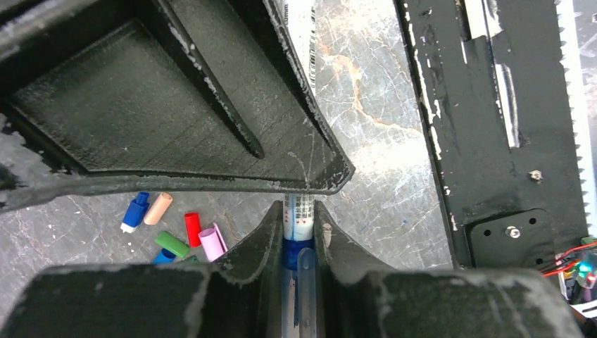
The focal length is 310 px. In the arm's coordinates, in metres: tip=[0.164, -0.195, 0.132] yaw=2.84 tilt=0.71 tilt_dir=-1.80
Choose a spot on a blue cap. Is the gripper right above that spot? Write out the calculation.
Blue cap: at (165, 253)
Spot straight below the gripper: (299, 207)
Offset right in the image ≈ -0.135 m
Offset up in the image ≈ -0.081 m
Image right, in the arm's axes = (cos(yaw), sin(yaw)) = (cos(2.84), sin(2.84)) = (-0.955, 0.297)
Image up, in the arm's axes = (-sin(yaw), cos(yaw)) = (-0.297, -0.955)
Move = offset right × image right + offset up × image up = -0.135 × (-0.955, 0.297) + (-0.081) × (-0.297, -0.955) = (0.153, 0.037) m
Goal = tip + move = (0.164, -0.195) + (0.153, 0.037) = (0.317, -0.158) m
Length of the move = √(0.153² + 0.037²) = 0.157 m
Lined up (within 0.02 m)? 0.157 ≥ 0.02, so no
